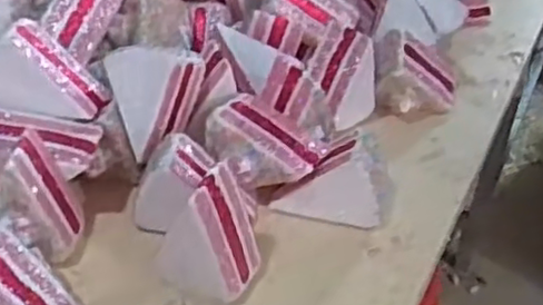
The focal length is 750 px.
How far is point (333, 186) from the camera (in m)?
0.57
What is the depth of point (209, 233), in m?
0.50
